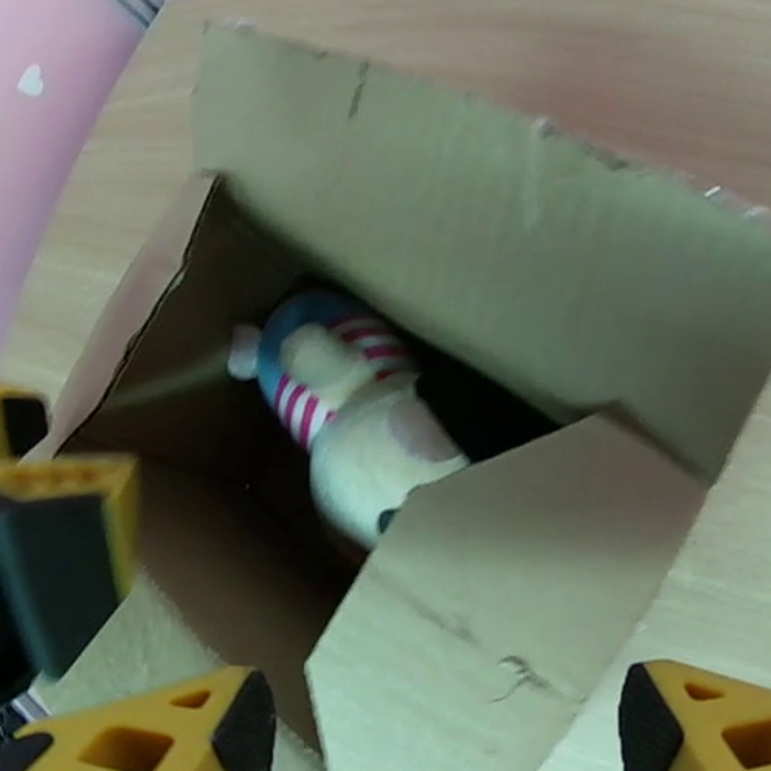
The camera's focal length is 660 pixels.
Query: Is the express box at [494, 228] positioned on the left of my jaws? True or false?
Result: false
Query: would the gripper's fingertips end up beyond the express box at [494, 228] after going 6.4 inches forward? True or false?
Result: true
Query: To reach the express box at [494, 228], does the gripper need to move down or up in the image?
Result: up
